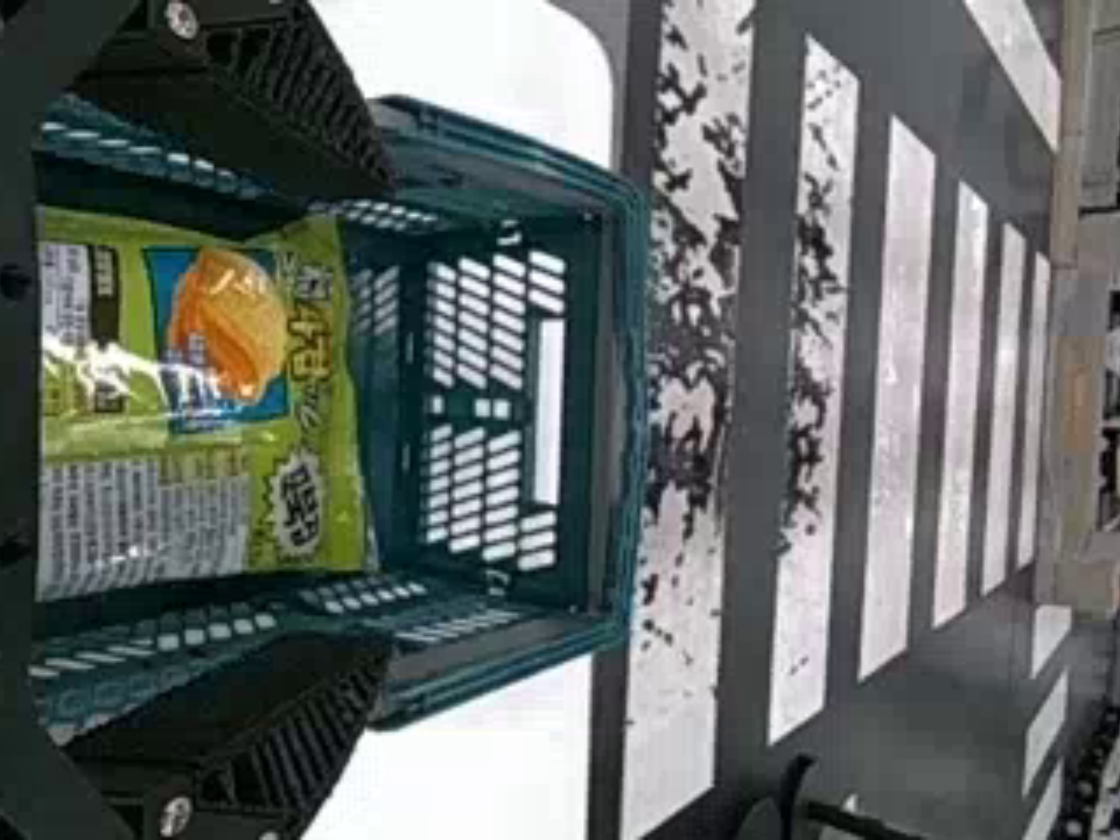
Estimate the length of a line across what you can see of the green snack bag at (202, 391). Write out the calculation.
True size ≈ 13.5 cm
Opposite edges: (202, 236), (202, 575)
Size in the image = 575 - 236 = 339 px
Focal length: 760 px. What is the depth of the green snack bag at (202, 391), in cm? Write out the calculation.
Distance from the camera = focal length · true size / size in the image = 760 · 13.5 / 339 = 30.3 cm
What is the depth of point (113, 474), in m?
0.269
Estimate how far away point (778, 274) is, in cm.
230.9
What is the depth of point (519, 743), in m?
0.510
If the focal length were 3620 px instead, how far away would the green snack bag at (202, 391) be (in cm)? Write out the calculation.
Distance from the camera = focal length · true size / size in the image = 3620 · 13.5 / 339 = 144.2 cm
